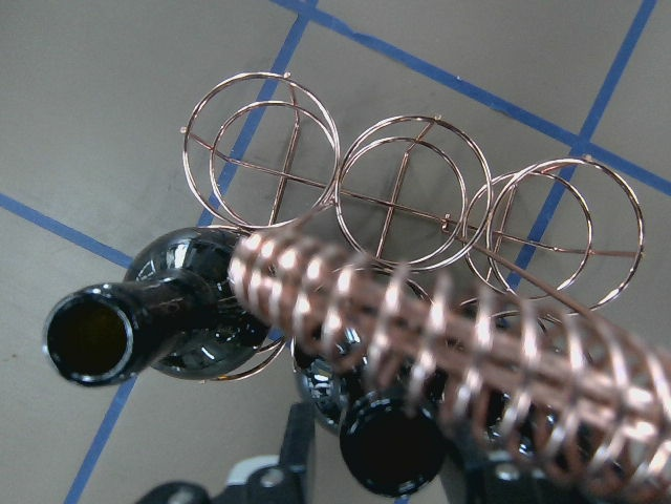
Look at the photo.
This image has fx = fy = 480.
How much distance separates the camera from pixel (105, 276)?
A) 26.0 inches
B) 15.2 inches
C) 8.8 inches
B)
Could you estimate how far pixel (247, 397) is from the camera?
A) 15.1 inches
B) 4.9 inches
C) 7.1 inches
D) 10.4 inches
A)
How far is pixel (644, 258) from where the picture was taken?
A) 7.6 inches
B) 3.9 inches
C) 2.0 inches
D) 14.7 inches
D)
how far pixel (111, 23) from pixel (247, 397)
A) 28.4 inches
B) 12.3 inches
C) 18.7 inches
D) 43.2 inches
B)
Give me the depth of pixel (645, 163).
A) 14.6 inches
B) 27.6 inches
A)
If I'm looking through this camera, how far away is pixel (111, 23)?
A) 14.8 inches
B) 27.4 inches
A)
Say the depth of pixel (561, 429).
A) 10.8 inches
B) 2.3 inches
C) 1.0 inches
D) 5.0 inches
D)
How much distance separates the camera from pixel (57, 320)?
A) 5.1 inches
B) 10.6 inches
A)
